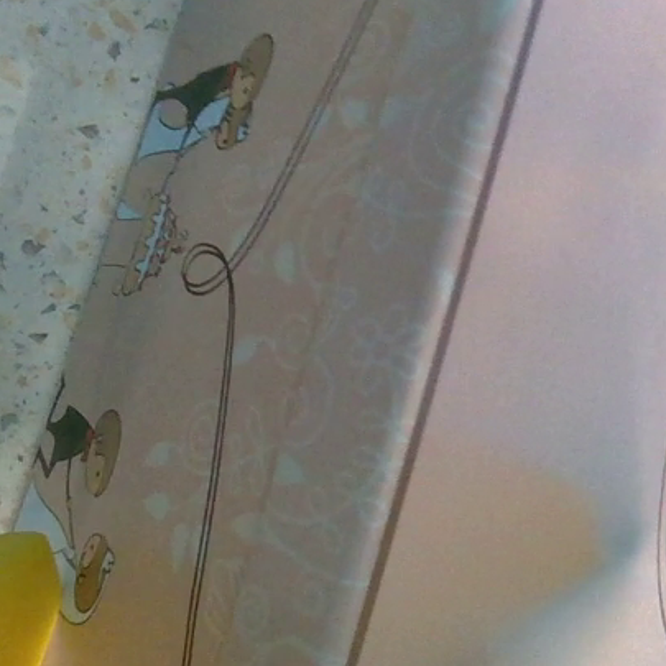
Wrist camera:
<question>Which direction and how far sideways to align the fingertips with the pink box at column 436, row 280, in mm?</question>
<answer>right by 6 mm</answer>
<question>camera to the pink box at column 436, row 280 distance pls
Report lengths in mm.</question>
<answer>62 mm</answer>
